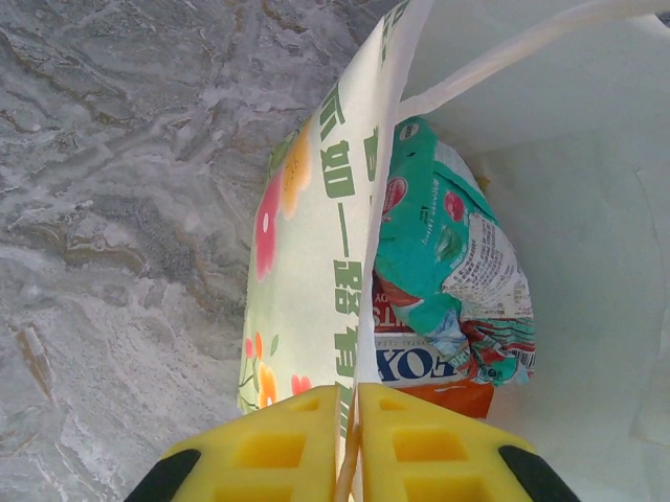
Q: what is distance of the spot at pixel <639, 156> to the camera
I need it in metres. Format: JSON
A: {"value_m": 0.191}
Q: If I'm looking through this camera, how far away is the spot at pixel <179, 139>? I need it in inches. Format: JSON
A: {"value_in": 12.7}
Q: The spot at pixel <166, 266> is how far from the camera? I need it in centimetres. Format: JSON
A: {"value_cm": 31.0}
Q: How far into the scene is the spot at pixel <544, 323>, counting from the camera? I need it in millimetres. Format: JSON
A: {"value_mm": 240}
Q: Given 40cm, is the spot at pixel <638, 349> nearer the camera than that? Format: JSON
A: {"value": true}
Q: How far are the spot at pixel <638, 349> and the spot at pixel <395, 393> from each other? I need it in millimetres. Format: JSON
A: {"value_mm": 186}
